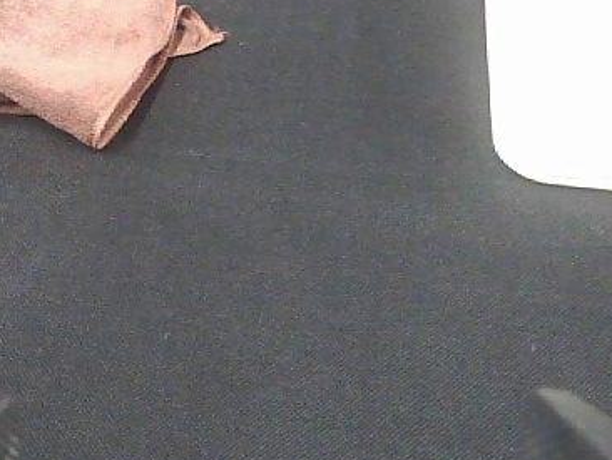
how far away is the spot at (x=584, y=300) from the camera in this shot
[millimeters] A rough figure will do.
440 millimeters.
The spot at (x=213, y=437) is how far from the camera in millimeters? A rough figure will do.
Approximately 381 millimeters.
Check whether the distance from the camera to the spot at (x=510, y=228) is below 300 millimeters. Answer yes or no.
No
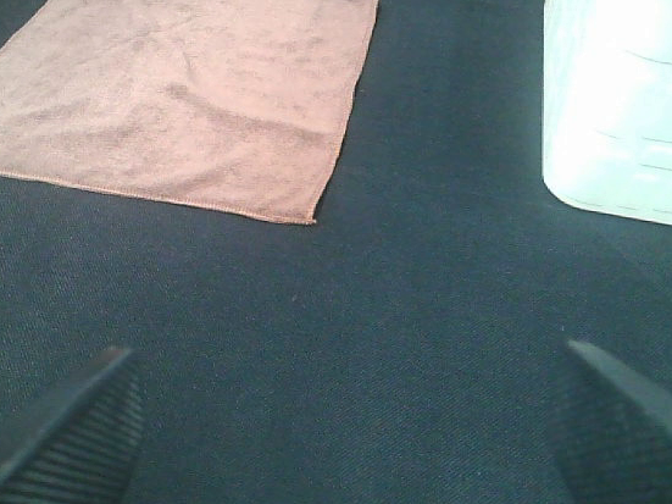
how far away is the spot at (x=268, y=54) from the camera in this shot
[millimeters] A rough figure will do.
579 millimeters.
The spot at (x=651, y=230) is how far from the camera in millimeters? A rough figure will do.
Approximately 465 millimeters.
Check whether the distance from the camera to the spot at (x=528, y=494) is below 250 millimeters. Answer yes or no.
No
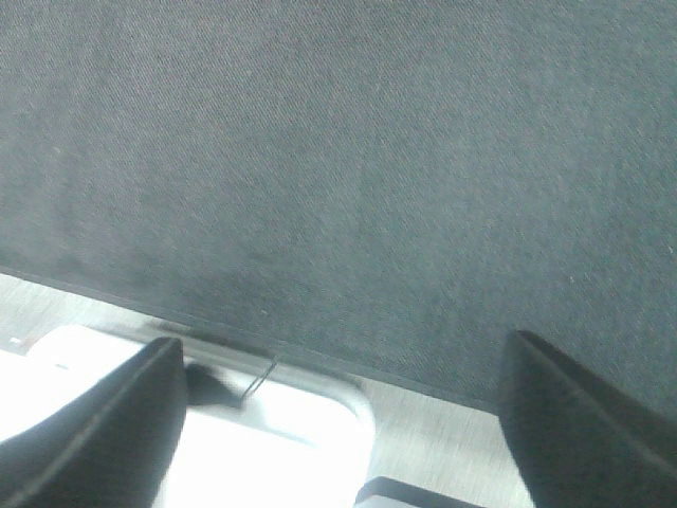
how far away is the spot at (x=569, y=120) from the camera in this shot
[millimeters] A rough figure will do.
308 millimeters.
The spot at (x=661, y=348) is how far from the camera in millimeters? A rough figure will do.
Approximately 291 millimeters.
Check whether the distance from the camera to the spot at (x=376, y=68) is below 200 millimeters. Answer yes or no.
No
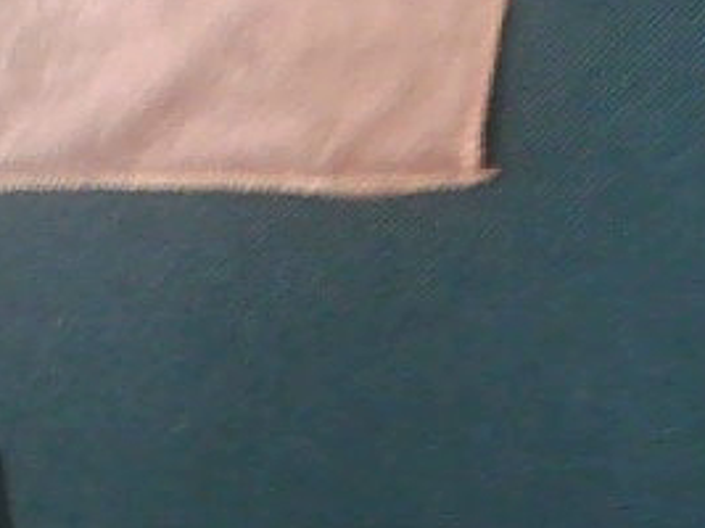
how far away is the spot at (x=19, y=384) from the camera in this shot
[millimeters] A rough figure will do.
390 millimeters.
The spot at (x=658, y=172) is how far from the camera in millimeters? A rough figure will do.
Approximately 342 millimeters.
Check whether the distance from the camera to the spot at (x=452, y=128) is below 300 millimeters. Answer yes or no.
No
